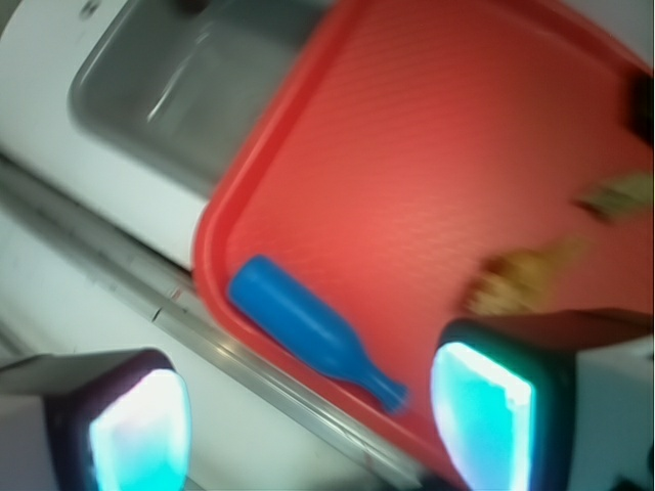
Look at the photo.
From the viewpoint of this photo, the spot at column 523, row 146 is 215 millimeters away.
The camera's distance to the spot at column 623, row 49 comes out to 204 millimeters.
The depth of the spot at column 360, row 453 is 201 millimeters.
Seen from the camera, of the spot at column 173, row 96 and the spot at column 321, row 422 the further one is the spot at column 173, row 96.
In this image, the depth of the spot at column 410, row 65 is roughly 230 millimeters.
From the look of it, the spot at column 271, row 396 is 215 millimeters from the camera.
